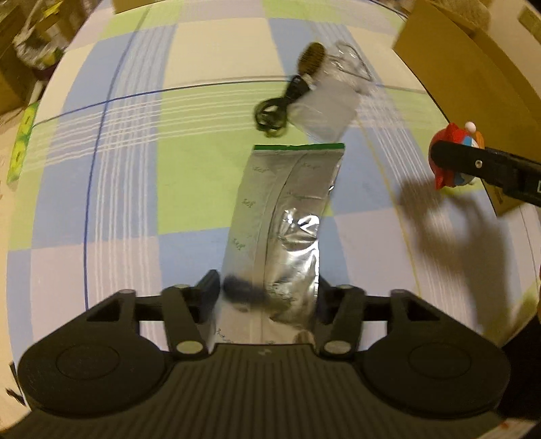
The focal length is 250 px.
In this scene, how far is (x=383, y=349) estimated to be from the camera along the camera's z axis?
5.6 cm

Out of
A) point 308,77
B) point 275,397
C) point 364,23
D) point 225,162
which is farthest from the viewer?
point 364,23

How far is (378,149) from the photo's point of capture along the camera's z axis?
0.247 m

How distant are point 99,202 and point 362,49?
1.366ft

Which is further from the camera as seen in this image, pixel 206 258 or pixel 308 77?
pixel 308 77

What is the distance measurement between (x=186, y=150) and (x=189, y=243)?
0.292 feet

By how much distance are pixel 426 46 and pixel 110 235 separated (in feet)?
1.563

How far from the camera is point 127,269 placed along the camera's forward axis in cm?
17.8

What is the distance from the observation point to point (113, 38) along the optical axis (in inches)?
10.92

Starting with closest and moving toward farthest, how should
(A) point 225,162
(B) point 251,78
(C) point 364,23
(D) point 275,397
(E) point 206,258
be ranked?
(D) point 275,397 → (E) point 206,258 → (A) point 225,162 → (B) point 251,78 → (C) point 364,23

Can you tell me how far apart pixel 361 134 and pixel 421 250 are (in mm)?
137

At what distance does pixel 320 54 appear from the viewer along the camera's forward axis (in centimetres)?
23.3

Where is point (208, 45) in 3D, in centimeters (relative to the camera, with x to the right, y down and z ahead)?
(-7.6, -22.9, 28.0)

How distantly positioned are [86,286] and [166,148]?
14.5 cm

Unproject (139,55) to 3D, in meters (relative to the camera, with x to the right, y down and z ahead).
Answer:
(-0.172, -0.219, 0.265)

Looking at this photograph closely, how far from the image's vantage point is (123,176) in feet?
0.673

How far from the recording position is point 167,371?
0.051m

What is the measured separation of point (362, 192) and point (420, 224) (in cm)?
7.1

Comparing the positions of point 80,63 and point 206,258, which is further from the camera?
point 80,63

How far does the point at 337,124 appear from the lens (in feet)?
0.799

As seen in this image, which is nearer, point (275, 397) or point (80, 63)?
point (275, 397)

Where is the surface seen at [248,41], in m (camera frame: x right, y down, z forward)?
(-0.023, -0.242, 0.291)

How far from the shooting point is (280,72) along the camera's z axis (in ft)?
0.892
